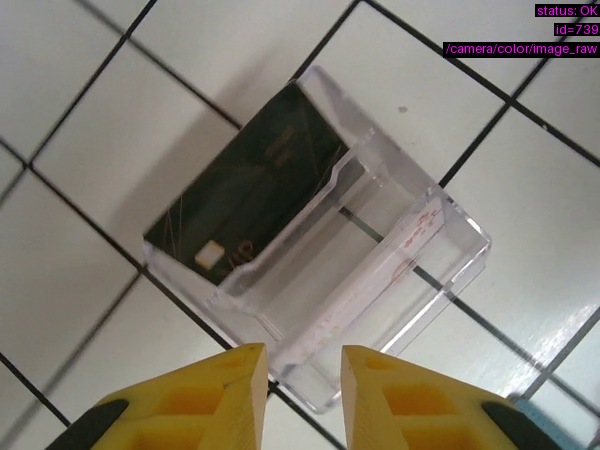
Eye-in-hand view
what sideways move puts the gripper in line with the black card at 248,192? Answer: left 0.9in
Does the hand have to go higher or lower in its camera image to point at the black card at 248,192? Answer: up
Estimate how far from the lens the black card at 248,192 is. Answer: 6.0in
